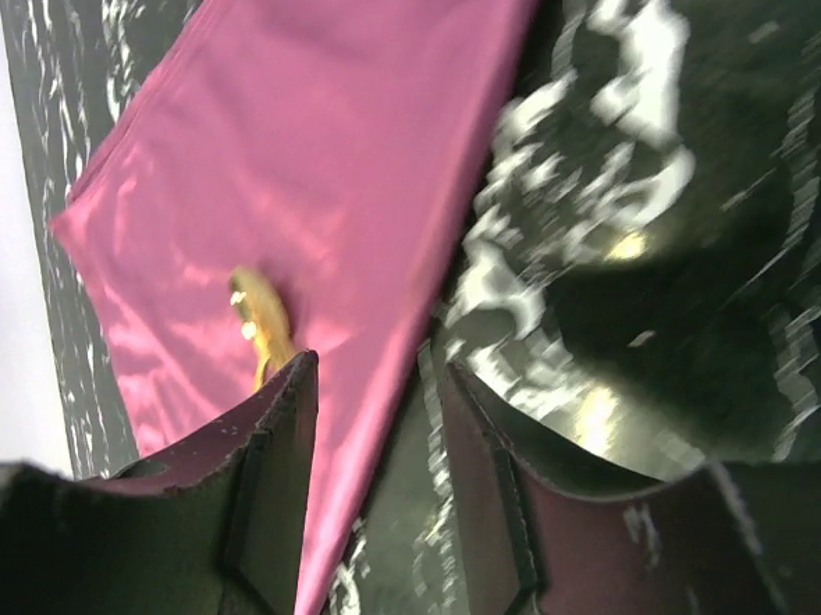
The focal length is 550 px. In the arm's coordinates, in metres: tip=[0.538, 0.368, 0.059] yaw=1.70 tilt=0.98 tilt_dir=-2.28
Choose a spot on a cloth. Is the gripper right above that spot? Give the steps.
Cloth: at (302, 142)
Going straight down, the gripper lands at: (463, 339)
Gap right in the image: about -0.073 m
Gap up in the image: about 0.066 m
Image right, in the arm's axes = (cos(yaw), sin(yaw)) = (cos(1.70), sin(1.70)) = (-0.129, 0.992)
Image up, in the arm's axes = (-sin(yaw), cos(yaw)) = (-0.992, -0.129)
Move = gap right * image right + gap up * image up = -0.073 * (-0.129, 0.992) + 0.066 * (-0.992, -0.129) = (-0.056, -0.081) m
Goal = tip + move = (0.538, 0.368) + (-0.056, -0.081) = (0.482, 0.287) m
Length of the move = sqrt((-0.056)^2 + (-0.081)^2) = 0.098 m
Lined up (within 0.02 m)? 0.098 >= 0.02, so no
